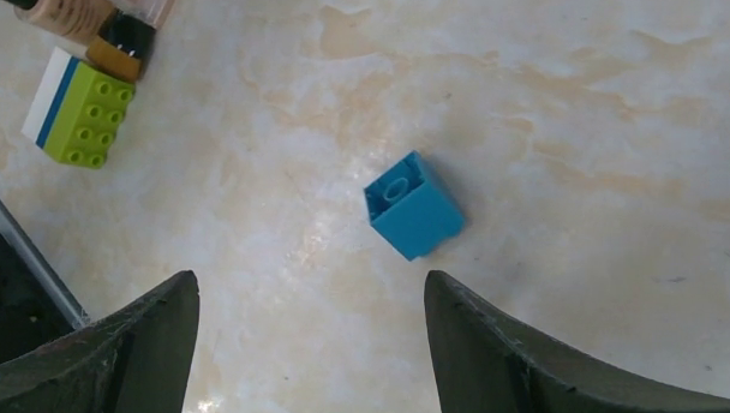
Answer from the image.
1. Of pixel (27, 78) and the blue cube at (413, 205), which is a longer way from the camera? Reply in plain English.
Pixel (27, 78) is the farther one.
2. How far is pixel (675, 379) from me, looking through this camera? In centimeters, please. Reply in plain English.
The camera is 20.6 cm from pixel (675, 379).
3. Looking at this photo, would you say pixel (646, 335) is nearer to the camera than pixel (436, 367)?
No
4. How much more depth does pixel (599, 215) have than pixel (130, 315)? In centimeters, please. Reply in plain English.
11.9 cm behind.
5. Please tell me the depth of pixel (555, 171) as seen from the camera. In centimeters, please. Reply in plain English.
Approximately 23.0 cm.
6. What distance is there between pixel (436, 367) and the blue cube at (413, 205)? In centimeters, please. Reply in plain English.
Around 9.6 cm, point to point.
